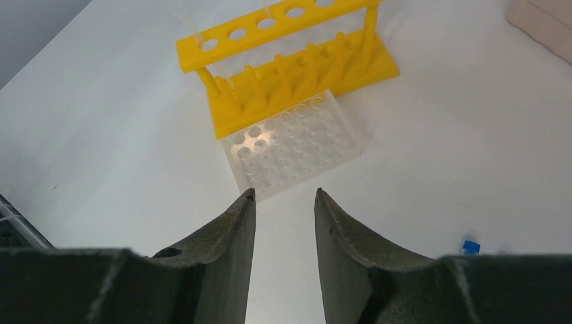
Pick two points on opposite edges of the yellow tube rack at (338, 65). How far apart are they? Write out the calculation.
Real span ≈ 20.6 cm
Edges: (205, 85), (375, 26)
Apparent span = √((375 - 205)² + (85 - 26)²) = 180 px
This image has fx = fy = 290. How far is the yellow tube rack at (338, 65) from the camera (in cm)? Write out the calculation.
Depth = focal length · real span / apparent span = 290 · 20.6 / 180 = 33.2 cm
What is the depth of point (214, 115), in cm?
36.2
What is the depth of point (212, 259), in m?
0.066
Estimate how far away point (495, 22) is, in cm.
35.6
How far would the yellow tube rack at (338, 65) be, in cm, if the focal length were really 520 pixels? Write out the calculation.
Depth = focal length · real span / apparent span = 520 · 20.6 / 180 = 59.5 cm
